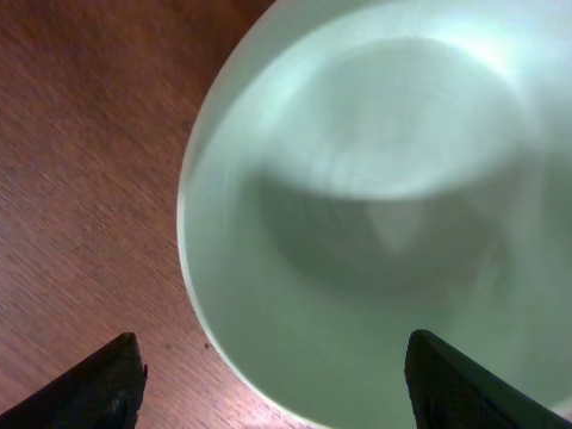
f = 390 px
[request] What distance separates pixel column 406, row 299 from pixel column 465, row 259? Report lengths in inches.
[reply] 0.9in
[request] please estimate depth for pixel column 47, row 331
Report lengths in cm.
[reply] 14.4cm
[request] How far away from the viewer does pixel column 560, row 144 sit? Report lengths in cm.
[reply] 10.9cm
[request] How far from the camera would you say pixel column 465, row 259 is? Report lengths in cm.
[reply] 12.9cm
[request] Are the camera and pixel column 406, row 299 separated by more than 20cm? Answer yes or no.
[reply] no
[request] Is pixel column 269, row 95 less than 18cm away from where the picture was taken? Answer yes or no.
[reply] yes
